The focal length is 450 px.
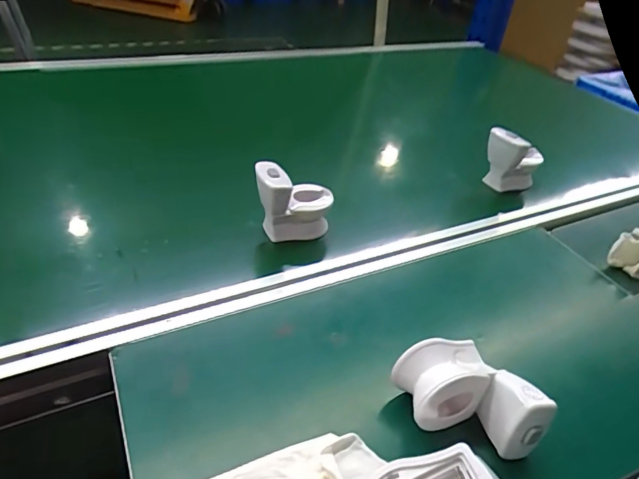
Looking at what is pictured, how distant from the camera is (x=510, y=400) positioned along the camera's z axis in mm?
385

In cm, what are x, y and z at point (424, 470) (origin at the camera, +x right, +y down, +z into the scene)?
(7.3, 15.9, 31.1)

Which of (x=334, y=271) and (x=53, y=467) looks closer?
(x=334, y=271)

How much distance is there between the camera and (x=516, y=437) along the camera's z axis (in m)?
0.375

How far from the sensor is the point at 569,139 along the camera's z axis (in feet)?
6.116

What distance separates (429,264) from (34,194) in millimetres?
1004

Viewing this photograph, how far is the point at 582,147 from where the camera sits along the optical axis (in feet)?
6.034

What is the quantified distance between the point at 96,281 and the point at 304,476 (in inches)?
51.69

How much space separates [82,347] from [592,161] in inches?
77.57

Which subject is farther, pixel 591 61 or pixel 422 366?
pixel 591 61

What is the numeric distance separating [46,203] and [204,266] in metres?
0.427

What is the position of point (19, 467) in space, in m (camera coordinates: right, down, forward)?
(-0.563, 0.428, 0.848)

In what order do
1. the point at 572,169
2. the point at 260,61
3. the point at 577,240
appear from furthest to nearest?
the point at 572,169 > the point at 260,61 > the point at 577,240

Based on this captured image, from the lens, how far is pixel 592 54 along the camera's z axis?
7.243ft

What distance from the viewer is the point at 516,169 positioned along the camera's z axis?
2.405 ft

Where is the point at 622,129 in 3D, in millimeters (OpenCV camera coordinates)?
(1183, -431, 1767)

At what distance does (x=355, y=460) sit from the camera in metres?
0.387

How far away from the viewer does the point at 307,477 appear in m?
0.365

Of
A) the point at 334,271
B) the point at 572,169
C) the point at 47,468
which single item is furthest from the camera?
the point at 572,169

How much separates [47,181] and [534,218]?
1079mm

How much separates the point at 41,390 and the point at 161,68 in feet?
2.613

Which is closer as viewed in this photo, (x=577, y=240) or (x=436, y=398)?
(x=436, y=398)

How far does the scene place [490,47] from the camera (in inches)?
72.59
